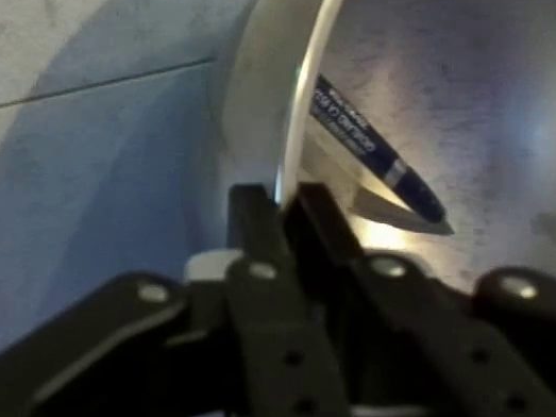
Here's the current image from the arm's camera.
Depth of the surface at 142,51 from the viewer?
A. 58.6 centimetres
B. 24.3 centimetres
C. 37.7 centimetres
B

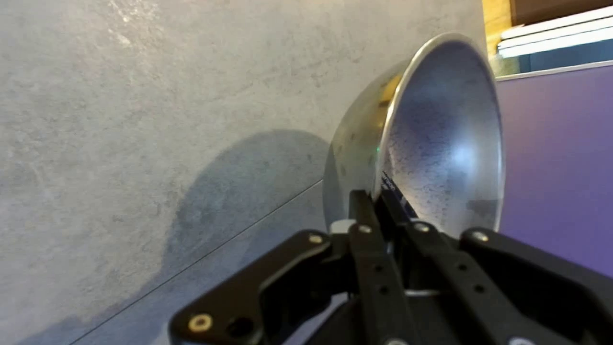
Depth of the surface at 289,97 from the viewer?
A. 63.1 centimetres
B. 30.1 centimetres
B

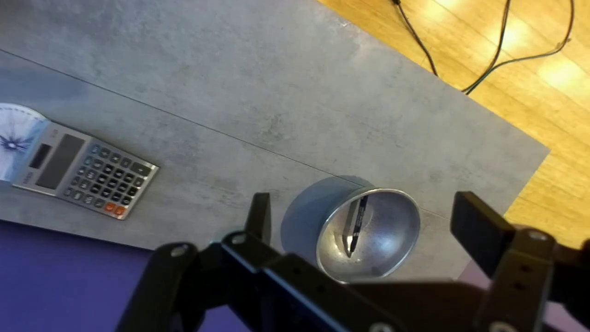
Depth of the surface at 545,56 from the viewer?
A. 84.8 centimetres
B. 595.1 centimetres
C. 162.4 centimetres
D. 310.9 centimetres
C

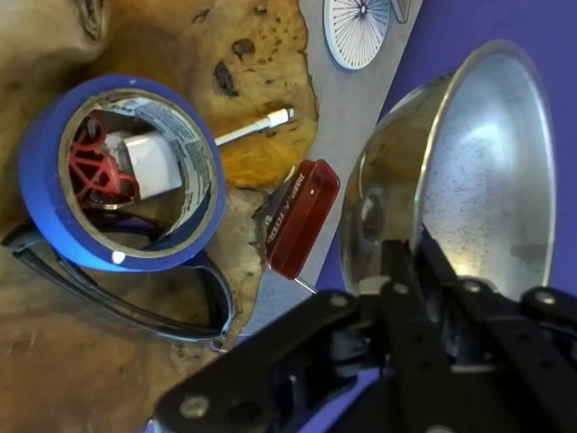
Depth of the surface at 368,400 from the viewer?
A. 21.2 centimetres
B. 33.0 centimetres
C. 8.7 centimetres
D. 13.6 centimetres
C

